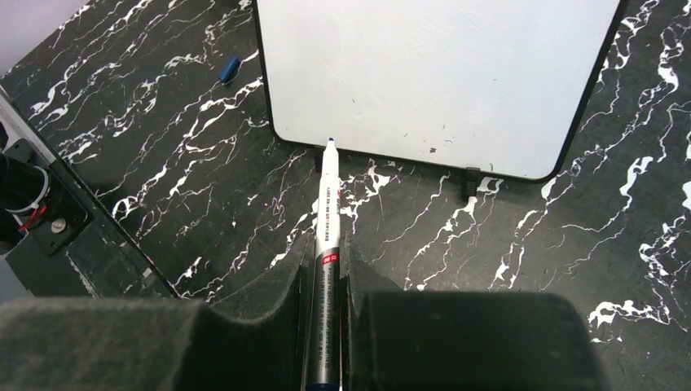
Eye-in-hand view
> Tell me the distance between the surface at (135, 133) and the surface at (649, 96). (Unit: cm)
about 62.3cm
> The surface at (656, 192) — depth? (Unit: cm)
about 34.0cm
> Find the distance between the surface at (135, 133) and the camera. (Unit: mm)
about 479mm
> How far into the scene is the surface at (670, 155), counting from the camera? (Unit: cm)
about 35.0cm
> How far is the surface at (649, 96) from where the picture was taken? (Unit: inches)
about 14.7in
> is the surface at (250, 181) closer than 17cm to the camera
no
